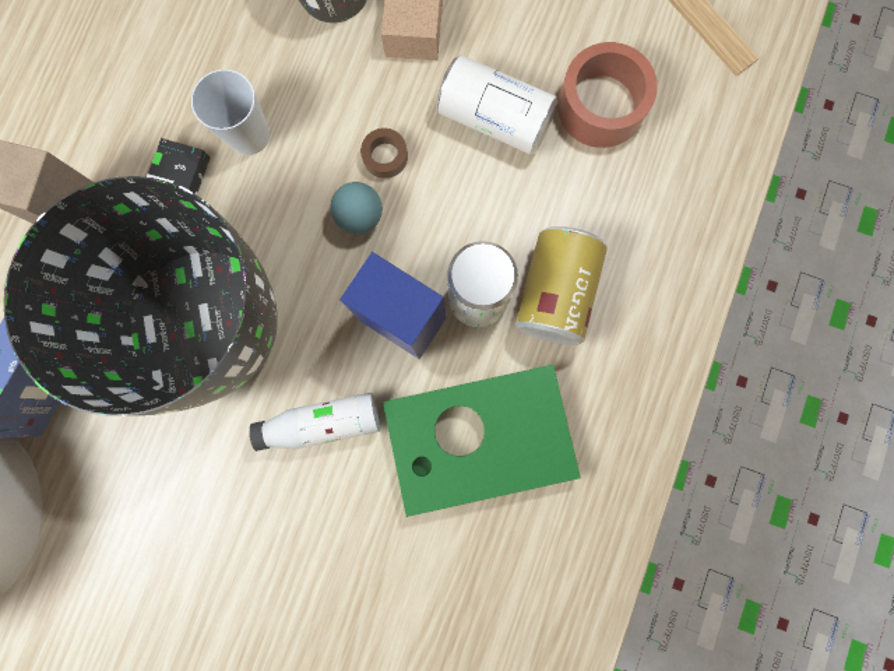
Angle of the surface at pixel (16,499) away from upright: 1 degree
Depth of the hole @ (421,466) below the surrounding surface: 20 mm
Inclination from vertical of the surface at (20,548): 1 degree
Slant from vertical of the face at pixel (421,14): 90 degrees
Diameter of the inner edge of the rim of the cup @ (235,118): 63 mm
